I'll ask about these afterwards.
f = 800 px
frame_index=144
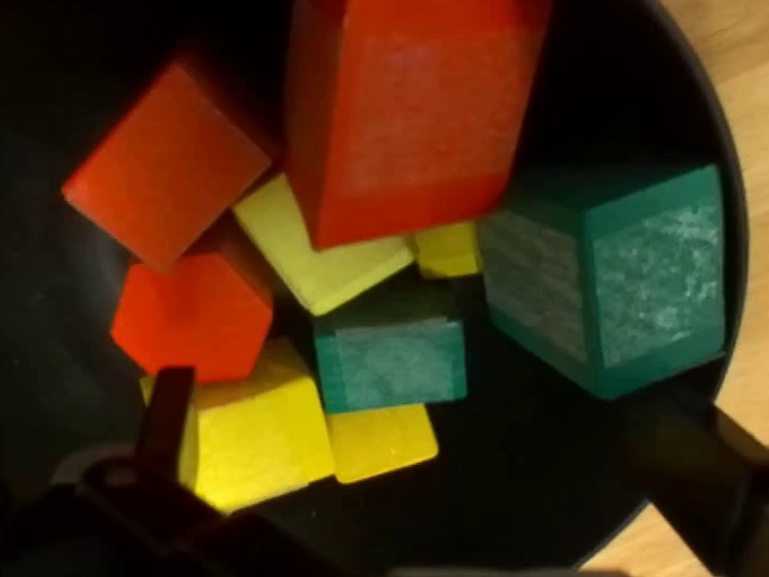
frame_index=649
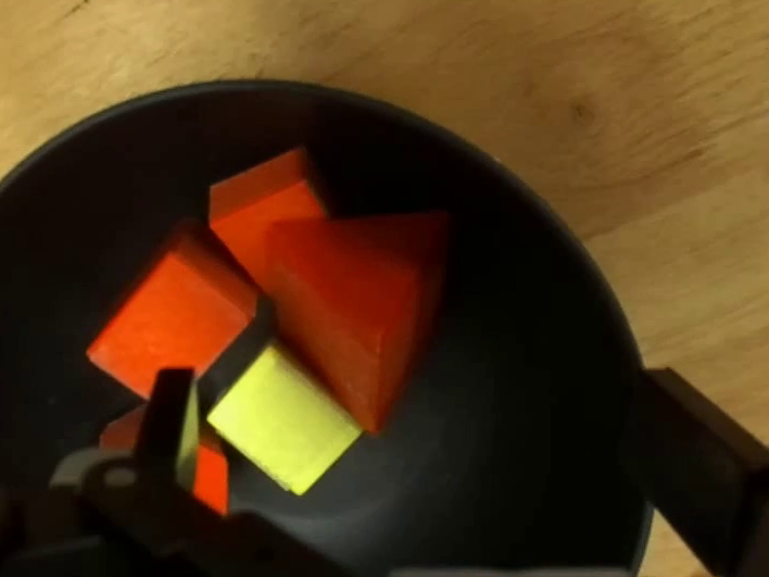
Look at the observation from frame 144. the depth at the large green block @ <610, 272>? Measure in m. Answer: 0.138 meters
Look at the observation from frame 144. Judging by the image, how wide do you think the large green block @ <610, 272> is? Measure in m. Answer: 0.047 meters
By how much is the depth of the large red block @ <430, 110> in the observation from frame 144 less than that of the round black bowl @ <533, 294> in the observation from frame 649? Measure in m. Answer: 0.056 meters
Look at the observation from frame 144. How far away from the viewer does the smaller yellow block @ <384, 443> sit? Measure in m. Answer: 0.204 meters
